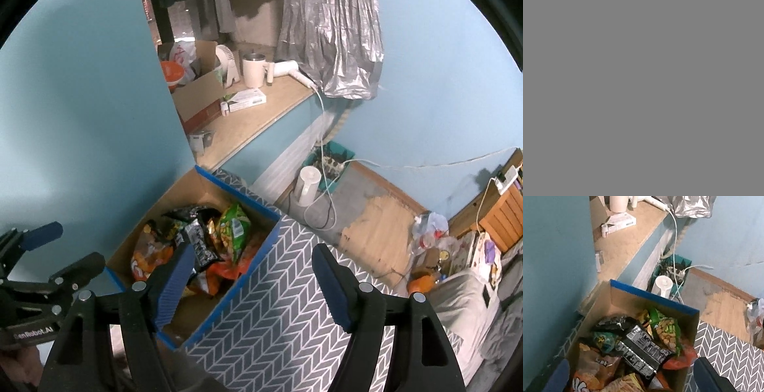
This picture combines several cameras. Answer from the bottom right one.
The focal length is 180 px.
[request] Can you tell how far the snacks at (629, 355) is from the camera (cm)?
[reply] 30.6 cm.
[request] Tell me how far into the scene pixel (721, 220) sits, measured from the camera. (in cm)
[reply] 112.1 cm.
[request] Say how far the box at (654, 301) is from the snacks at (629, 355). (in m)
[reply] 0.152 m.
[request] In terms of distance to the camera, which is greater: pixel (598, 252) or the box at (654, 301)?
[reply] Pixel (598, 252).
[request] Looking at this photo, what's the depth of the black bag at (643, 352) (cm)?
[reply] 30.1 cm.
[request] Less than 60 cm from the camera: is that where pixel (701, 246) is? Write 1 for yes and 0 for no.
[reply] 0
